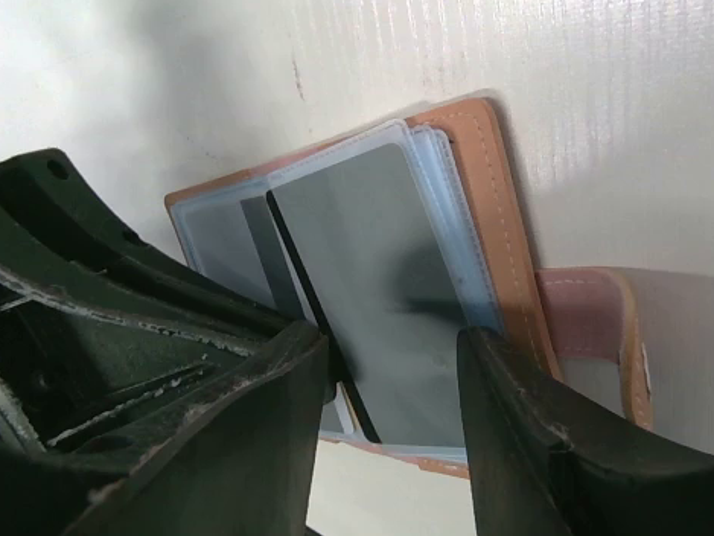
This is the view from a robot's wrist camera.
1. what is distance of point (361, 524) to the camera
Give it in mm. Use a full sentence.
Point (361, 524) appears at a camera distance of 237 millimetres.
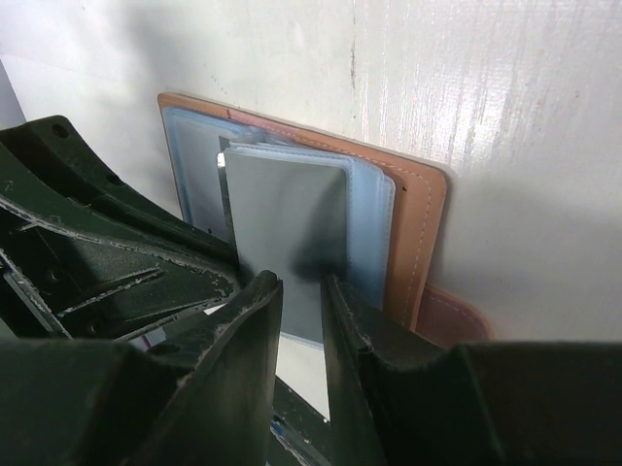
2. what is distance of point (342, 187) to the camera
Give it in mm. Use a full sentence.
Point (342, 187) appears at a camera distance of 128 millimetres.
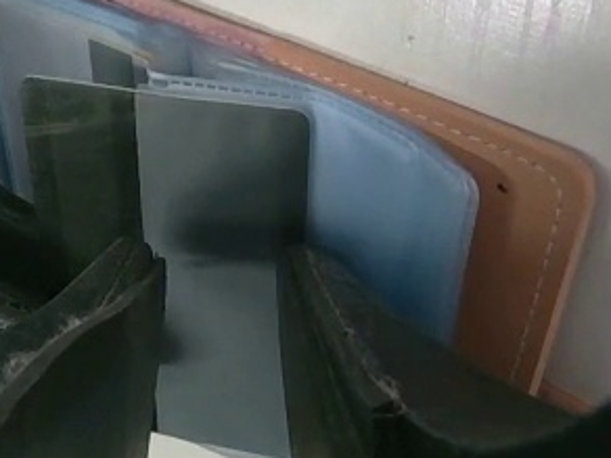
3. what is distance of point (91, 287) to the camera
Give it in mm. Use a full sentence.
Point (91, 287) appears at a camera distance of 112 millimetres.
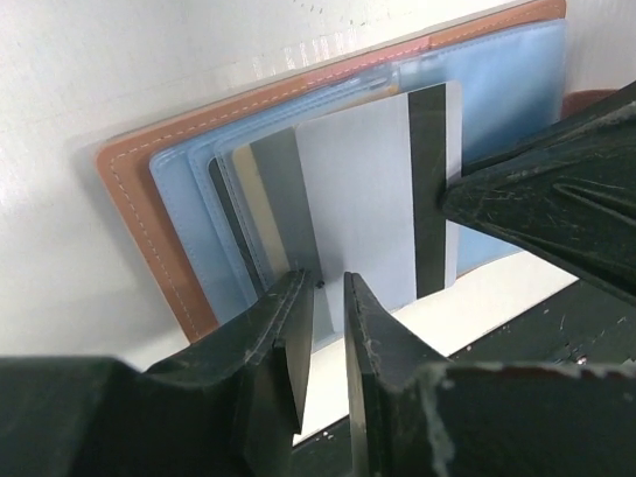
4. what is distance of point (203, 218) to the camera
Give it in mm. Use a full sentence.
Point (203, 218) appears at a camera distance of 132 millimetres.
